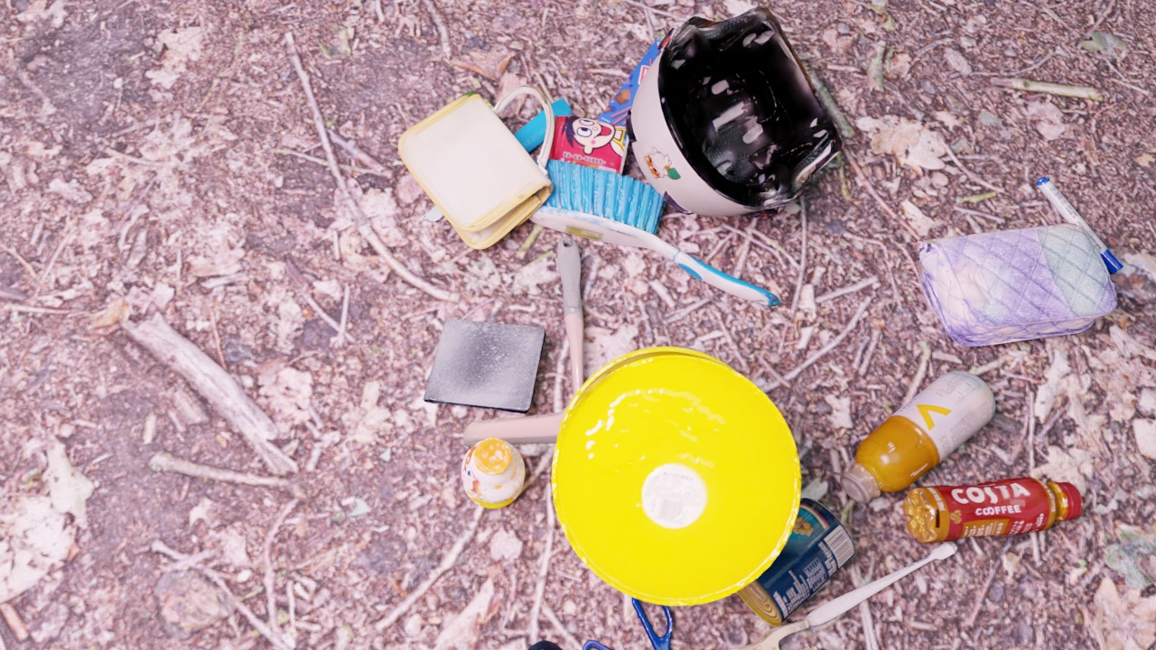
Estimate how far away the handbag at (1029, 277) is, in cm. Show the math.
Opposite edges: (926, 296), (1109, 272)
Real size: about 21.3 cm
Apparent size = sqrt((1109 - 926)^2 + (296 - 272)^2) = 185 px
Focal length: about 830 px
Depth = focal length * real size / apparent size = 830 * 21.3 / 185 = 95.6 cm
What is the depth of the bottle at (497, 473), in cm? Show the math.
Opposite edges: (493, 437), (493, 509)
Real size: about 7.0 cm
Apparent size = 509 - 437 = 72 px
Depth = focal length * real size / apparent size = 830 * 7.0 / 72 = 80.7 cm
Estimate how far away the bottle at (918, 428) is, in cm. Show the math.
Opposite edges: (847, 494), (985, 382)
Real size: about 18.9 cm
Apparent size = sqrt((985 - 847)^2 + (494 - 382)^2) = 178 px
Depth = focal length * real size / apparent size = 830 * 18.9 / 178 = 88.1 cm
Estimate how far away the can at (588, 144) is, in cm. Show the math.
Opposite edges: (554, 134), (626, 149)
Real size: about 8.9 cm
Apparent size = sqrt((626 - 554)^2 + (149 - 134)^2) = 74 px
Depth = focal length * real size / apparent size = 830 * 8.9 / 74 = 99.8 cm
